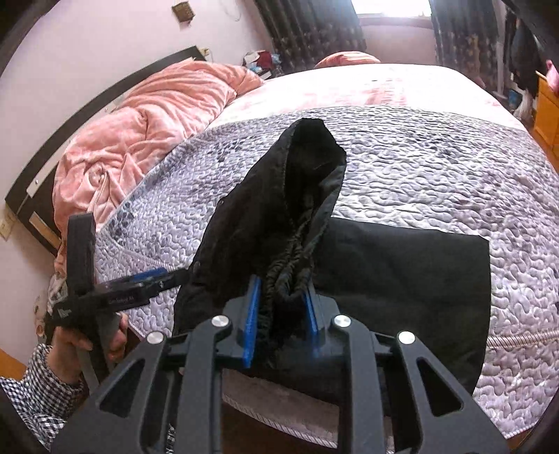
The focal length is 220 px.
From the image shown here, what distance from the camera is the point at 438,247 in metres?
0.191

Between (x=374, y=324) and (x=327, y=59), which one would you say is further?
(x=327, y=59)

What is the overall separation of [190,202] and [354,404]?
0.557 metres

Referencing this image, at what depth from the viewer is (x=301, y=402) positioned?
19.9 centimetres

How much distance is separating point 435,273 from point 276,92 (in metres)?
1.129

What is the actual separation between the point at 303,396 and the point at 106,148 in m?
0.890

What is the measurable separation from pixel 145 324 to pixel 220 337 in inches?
16.10

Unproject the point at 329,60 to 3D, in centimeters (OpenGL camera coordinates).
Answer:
(42.9, 148.3, -141.2)

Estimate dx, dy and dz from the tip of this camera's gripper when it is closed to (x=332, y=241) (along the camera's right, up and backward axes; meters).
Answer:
(0.061, 0.022, -0.123)

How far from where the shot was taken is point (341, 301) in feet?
0.713

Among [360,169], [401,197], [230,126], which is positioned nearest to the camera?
[401,197]

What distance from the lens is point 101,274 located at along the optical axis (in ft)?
1.530

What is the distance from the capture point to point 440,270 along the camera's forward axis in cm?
18.3

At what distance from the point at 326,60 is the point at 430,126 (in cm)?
159.5

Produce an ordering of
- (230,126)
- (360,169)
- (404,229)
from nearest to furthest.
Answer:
1. (404,229)
2. (360,169)
3. (230,126)

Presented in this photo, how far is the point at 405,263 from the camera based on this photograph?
0.202 m

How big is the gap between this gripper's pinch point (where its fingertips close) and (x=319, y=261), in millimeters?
128

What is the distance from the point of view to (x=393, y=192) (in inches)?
12.96

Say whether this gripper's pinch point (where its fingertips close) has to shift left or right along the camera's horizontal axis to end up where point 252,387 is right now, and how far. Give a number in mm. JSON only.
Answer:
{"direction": "left", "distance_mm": 39}

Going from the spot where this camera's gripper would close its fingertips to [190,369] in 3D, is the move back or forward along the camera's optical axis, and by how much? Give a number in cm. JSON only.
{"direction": "back", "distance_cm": 7.8}

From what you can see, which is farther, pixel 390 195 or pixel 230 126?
pixel 230 126

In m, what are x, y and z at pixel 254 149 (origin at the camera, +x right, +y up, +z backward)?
(-0.075, 0.228, -0.579)

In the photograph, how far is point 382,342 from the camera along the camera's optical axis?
6.9cm

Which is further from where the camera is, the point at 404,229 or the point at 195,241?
the point at 195,241

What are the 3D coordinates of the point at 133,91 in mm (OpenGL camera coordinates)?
(-821, 769, -796)

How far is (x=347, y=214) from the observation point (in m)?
0.333

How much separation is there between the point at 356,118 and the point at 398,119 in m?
0.123
